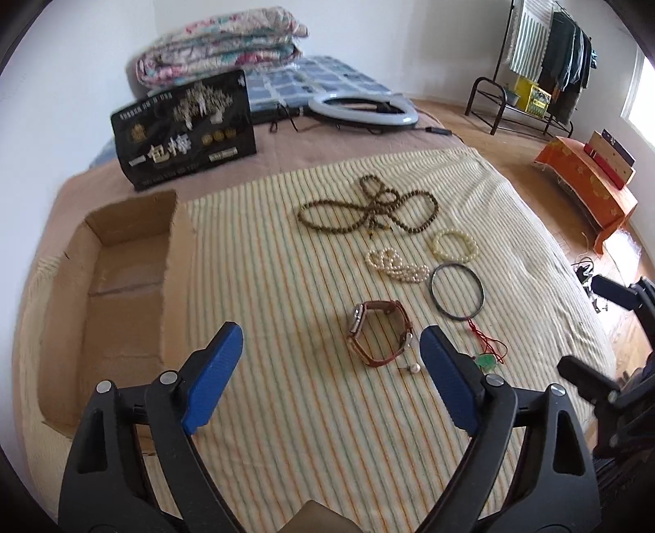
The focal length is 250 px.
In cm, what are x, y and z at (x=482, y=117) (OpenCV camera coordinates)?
(125.3, -114.9, 153.8)

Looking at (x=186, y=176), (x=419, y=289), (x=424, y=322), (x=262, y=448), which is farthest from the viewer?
(x=186, y=176)

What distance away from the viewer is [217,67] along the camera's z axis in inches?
29.50

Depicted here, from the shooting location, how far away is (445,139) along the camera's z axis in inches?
18.59

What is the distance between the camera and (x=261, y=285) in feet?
0.788

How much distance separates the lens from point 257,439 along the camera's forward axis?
0.158 meters

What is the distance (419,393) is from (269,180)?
0.313m

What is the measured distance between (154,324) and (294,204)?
0.708ft

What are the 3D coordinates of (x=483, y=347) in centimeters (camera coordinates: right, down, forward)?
(15.7, 9.0, 21.0)

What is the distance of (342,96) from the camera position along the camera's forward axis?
0.556 m

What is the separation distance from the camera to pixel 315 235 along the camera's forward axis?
0.282 meters

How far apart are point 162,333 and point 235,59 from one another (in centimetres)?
110.6

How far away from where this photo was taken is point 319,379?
0.192m

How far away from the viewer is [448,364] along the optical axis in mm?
81

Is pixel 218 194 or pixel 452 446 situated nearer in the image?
pixel 452 446

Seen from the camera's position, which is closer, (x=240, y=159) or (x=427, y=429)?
(x=427, y=429)

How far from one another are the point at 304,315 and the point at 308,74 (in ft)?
3.180
